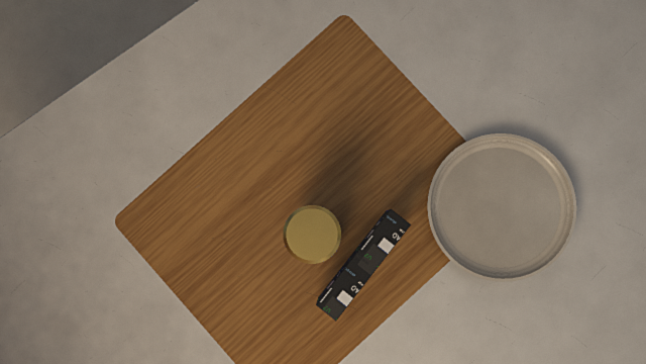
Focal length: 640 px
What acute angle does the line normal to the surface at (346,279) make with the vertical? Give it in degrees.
0

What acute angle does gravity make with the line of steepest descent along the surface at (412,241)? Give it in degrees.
90

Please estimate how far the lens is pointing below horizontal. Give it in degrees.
85

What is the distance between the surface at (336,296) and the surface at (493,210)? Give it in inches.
9.6

